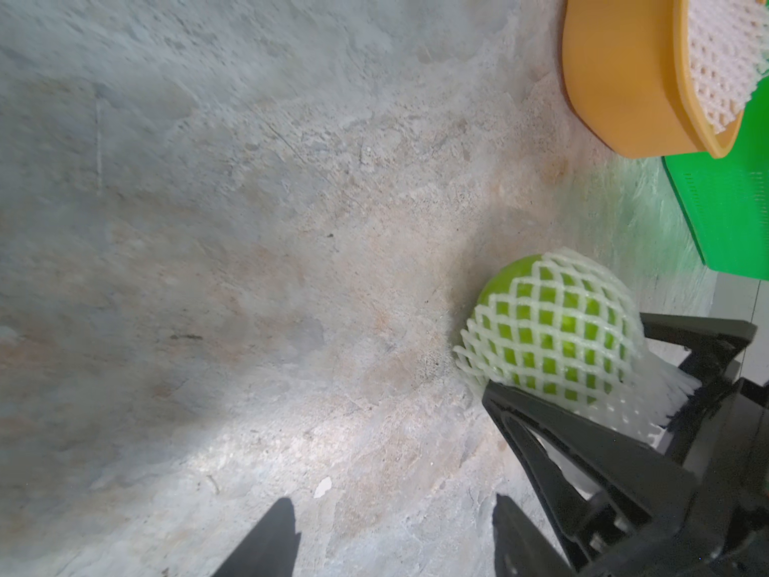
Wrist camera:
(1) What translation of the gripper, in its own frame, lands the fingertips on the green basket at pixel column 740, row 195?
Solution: right by 32.3 centimeters; up by 4.1 centimeters; forward by 26.7 centimeters
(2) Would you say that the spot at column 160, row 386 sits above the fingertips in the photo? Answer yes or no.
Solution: yes
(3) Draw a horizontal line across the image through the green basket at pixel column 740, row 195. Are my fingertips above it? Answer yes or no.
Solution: no
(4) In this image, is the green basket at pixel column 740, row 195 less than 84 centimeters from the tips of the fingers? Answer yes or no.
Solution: yes
